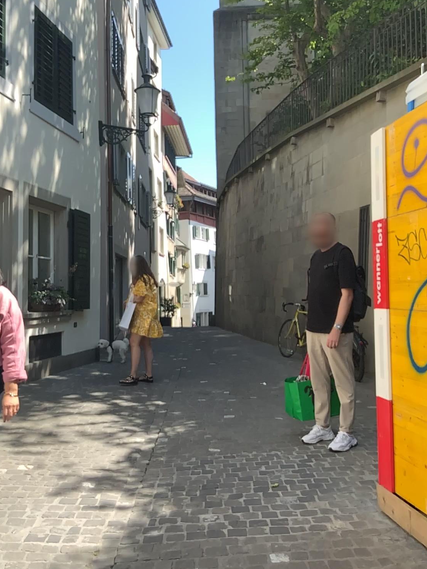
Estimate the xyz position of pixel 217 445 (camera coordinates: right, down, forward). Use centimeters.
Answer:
(3, 129, 498)

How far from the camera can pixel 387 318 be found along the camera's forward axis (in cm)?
336

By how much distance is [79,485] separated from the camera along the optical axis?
410 cm

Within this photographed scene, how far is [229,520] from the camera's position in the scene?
3.42 metres

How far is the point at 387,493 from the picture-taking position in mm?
3374

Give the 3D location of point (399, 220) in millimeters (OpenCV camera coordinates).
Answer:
(986, -339, 3235)

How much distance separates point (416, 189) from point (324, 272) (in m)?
1.87

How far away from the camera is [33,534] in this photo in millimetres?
3329

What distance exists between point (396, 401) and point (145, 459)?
6.95 ft

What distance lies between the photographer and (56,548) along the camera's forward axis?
3150 mm

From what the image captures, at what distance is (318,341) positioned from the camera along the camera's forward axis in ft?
16.3

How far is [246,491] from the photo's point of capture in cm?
387

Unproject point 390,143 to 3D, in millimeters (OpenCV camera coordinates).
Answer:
(959, -768, 3297)

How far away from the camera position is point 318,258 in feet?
16.1
